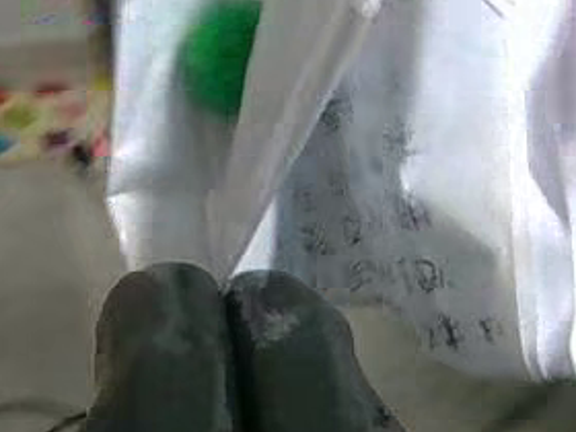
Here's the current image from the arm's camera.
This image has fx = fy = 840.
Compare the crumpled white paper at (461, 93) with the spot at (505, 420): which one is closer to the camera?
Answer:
the crumpled white paper at (461, 93)
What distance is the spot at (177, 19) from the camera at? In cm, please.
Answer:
13.3 centimetres
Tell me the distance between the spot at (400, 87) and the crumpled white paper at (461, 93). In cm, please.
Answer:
0.7 centimetres
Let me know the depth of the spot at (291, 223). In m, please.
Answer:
0.125 metres
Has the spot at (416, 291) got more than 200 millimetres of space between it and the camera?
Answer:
no
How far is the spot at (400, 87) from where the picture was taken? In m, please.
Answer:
0.105 metres
